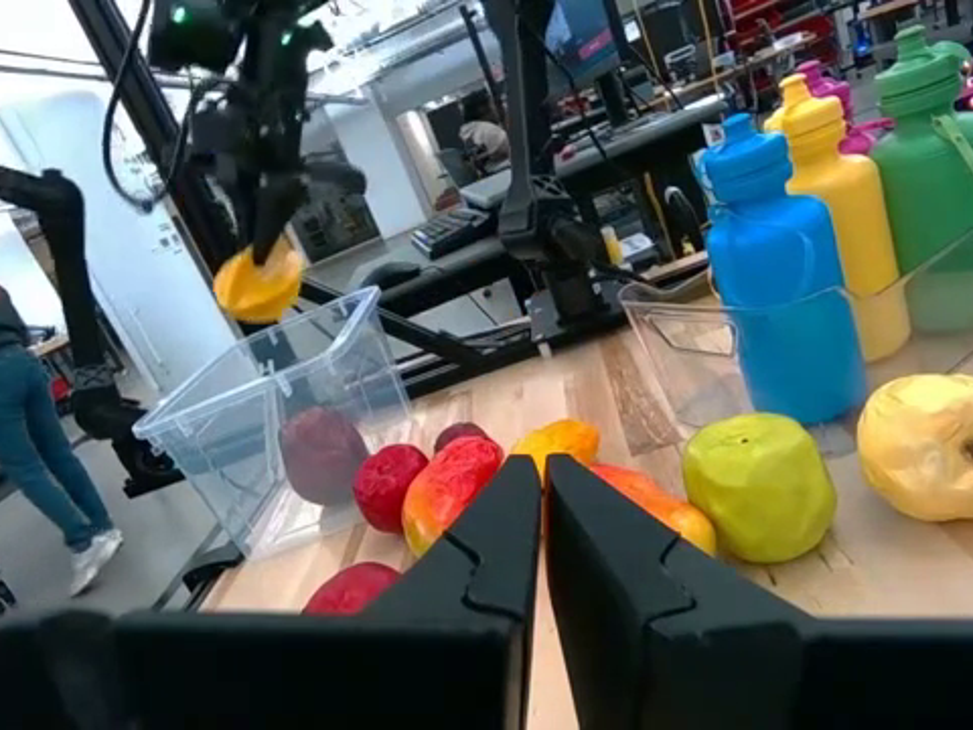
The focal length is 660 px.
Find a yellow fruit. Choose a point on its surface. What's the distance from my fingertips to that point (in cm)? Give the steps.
Where the fingertips would meet: pixel (540, 480), depth ~ 10.9 cm
Yellow fruit: pixel (951, 447), depth ~ 28.6 cm
Ahead = object depth - fingertip depth = 28.6 - 10.9 = 17.7 cm
Right of the fingertips ~ 19.9 cm
Down from the fingertips ~ 1.6 cm
Straight-line distance = sqrt(ahead**2 + right**2 + down**2) = sqrt(17.7**2 + 19.9**2 + 1.6**2) = 26.7 cm
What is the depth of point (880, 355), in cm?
45.0
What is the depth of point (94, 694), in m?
0.035
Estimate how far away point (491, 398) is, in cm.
69.9
